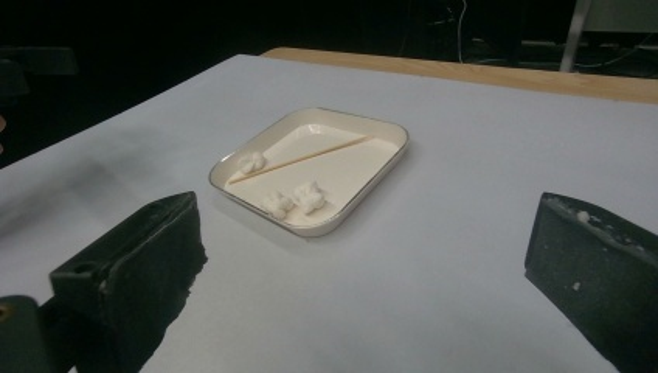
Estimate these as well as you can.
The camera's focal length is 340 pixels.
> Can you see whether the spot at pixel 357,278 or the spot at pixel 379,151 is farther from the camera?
The spot at pixel 379,151
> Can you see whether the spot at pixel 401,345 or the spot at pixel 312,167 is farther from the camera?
The spot at pixel 312,167
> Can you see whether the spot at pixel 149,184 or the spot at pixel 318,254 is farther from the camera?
The spot at pixel 149,184
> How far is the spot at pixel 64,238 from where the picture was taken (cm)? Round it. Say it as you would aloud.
Thirty-two centimetres
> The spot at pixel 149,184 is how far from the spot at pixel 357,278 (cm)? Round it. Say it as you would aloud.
Twenty-six centimetres
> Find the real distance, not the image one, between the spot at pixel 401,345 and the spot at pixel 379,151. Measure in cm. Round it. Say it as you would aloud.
Eighteen centimetres
